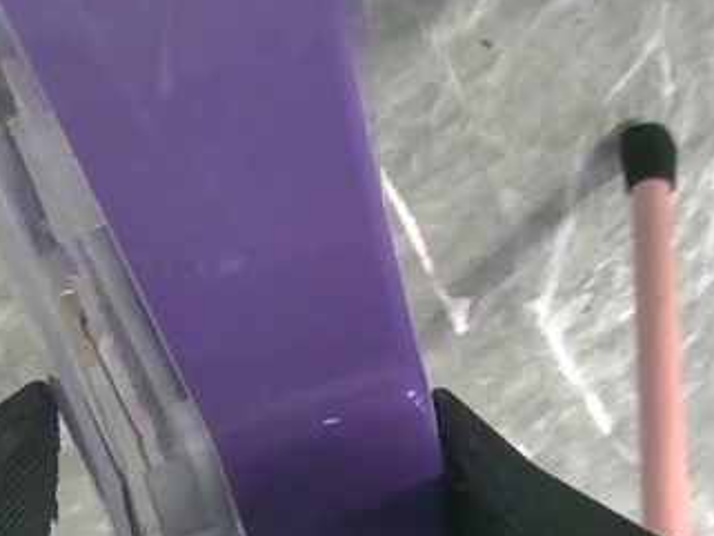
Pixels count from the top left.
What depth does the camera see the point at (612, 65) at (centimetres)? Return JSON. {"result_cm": 35.1}
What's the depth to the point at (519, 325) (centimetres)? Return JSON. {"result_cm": 40.0}
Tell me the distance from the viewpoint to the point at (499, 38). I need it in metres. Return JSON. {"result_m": 0.327}
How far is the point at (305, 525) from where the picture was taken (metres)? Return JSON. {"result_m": 0.125}
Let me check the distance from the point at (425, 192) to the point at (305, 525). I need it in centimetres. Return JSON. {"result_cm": 23.3}
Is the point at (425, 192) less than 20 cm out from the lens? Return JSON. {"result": false}
